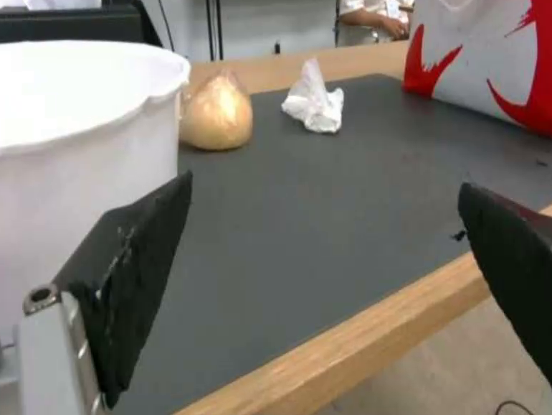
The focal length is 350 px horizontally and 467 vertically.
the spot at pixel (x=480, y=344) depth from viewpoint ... 116.1 cm
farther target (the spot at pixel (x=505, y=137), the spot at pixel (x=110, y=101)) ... the spot at pixel (x=505, y=137)
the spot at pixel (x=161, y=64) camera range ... 29.4 cm
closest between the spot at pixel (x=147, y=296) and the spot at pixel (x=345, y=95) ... the spot at pixel (x=147, y=296)
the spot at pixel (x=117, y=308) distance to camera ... 8.5 cm
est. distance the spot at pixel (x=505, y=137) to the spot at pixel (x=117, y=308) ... 47.5 cm
